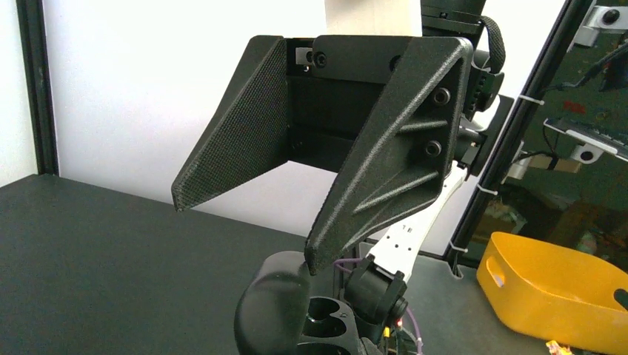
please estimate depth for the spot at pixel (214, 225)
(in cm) 71.4
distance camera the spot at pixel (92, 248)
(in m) 0.569
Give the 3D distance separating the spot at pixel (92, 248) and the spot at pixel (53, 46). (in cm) 44.1
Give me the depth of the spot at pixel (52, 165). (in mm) 762
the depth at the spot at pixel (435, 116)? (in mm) 128
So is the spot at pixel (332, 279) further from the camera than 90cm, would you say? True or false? False.
